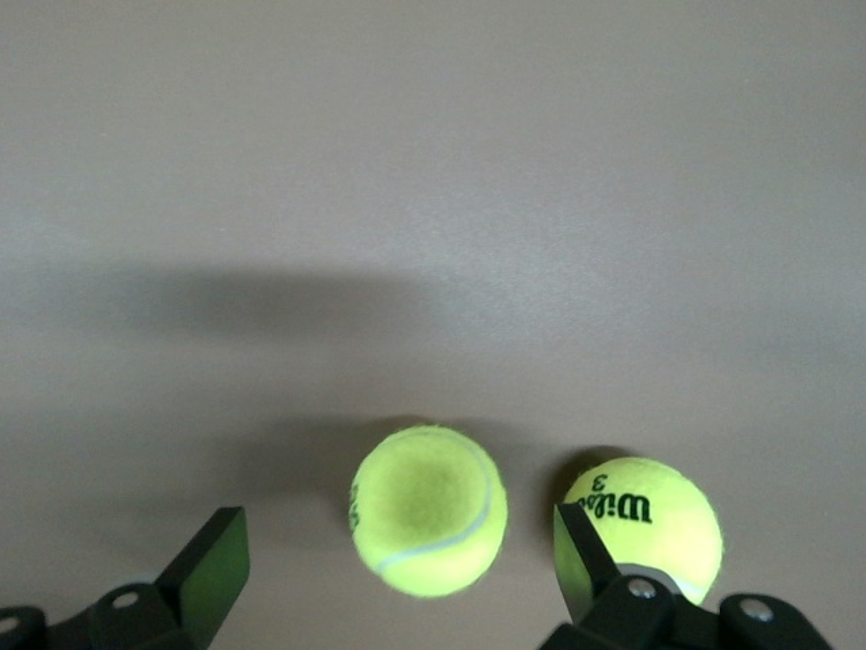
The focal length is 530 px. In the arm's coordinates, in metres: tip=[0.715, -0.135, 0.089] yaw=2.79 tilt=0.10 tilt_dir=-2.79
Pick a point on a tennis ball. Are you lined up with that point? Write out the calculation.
Tennis ball: pixel (428, 511)
Going straight down, the gripper lands at: (399, 473)
Gap right in the picture: about 0.011 m
Gap up in the picture: about -0.012 m
Picture right, in the arm's axes = (cos(yaw), sin(yaw)) = (cos(2.79), sin(2.79)) = (-0.939, 0.344)
Picture up, in the arm's axes = (-sin(yaw), cos(yaw)) = (-0.344, -0.939)
Move = gap right * picture right + gap up * picture up = 0.011 * (-0.939, 0.344) + (-0.012) * (-0.344, -0.939) = (-0.006, 0.015) m
Target = tip + move = (0.715, -0.135) + (-0.006, 0.015) = (0.709, -0.120) m
Distance to move = sqrt((-0.006)^2 + 0.015^2) = 0.016 m
Lined up (within 0.02 m)? 0.016 < 0.02, so yes
